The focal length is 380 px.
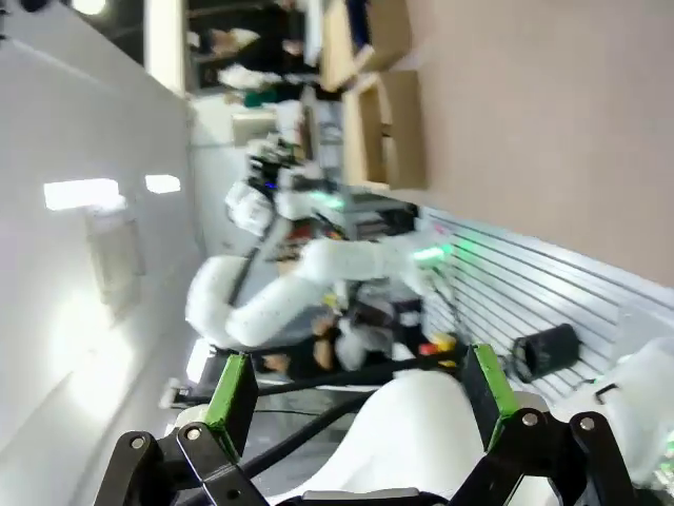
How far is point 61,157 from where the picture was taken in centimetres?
211.6

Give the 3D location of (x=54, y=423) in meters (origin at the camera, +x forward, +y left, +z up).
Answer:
(1.616, 1.608, -0.919)

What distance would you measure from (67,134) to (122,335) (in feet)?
5.389

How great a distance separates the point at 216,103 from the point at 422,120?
558.7 centimetres

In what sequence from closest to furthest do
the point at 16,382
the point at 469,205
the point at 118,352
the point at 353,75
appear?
the point at 469,205 → the point at 353,75 → the point at 16,382 → the point at 118,352

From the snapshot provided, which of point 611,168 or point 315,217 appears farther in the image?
point 315,217

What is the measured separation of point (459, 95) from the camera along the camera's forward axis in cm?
55.7

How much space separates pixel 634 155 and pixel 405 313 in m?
2.210

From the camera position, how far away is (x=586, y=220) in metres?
0.342

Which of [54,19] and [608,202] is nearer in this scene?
[608,202]

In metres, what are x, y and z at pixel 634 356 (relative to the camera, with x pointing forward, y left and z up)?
(0.357, -0.363, -0.116)

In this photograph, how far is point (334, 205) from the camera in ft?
8.305

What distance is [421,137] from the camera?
727 millimetres

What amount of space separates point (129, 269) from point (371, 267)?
2863 mm

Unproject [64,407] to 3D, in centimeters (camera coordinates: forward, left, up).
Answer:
(176.4, 162.6, -87.1)

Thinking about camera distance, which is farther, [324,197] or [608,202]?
[324,197]

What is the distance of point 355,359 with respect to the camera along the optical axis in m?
2.923

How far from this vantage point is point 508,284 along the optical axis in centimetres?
74.2

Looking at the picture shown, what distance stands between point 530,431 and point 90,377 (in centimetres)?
277.9

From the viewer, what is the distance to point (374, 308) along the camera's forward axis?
2.977 metres

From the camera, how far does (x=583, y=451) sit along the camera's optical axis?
0.076 m

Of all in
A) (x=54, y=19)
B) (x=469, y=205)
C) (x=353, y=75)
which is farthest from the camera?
(x=54, y=19)

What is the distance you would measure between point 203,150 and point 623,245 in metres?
6.071
